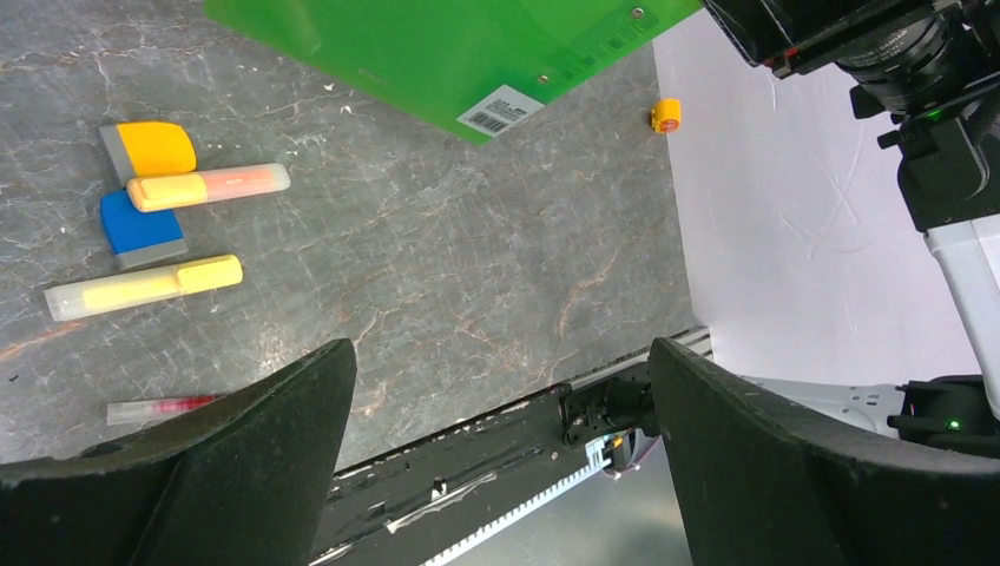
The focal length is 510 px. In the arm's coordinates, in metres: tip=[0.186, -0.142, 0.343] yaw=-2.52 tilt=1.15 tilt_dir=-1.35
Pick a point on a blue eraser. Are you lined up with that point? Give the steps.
Blue eraser: at (144, 232)
Spot straight below the gripper: (226, 349)
Gap right in the picture ≈ -0.061 m
Gap up in the picture ≈ 0.081 m
Picture right, in the arm's axes = (cos(yaw), sin(yaw)) = (cos(-2.52), sin(-2.52)) = (-0.813, -0.582)
Picture up, in the arm's axes = (-sin(yaw), cos(yaw)) = (0.582, -0.813)
Move = gap right * picture right + gap up * picture up = -0.061 * (-0.813, -0.582) + 0.081 * (0.582, -0.813) = (0.097, -0.030) m
New position = tip + move = (0.186, -0.142) + (0.097, -0.030) = (0.283, -0.172) m
Distance to move = sqrt(0.097^2 + (-0.030)^2) = 0.102 m
Lined up (within 0.02 m)? 0.102 >= 0.02, so no
